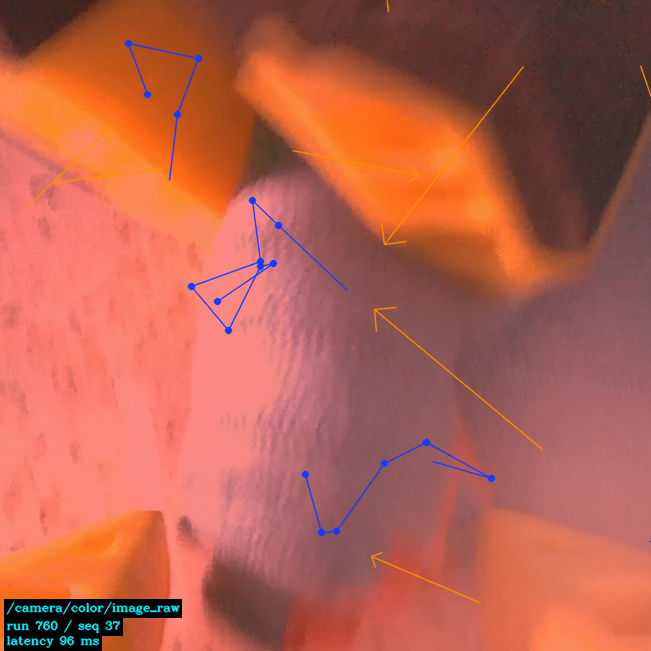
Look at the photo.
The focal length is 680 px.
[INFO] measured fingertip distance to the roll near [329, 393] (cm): 3.1
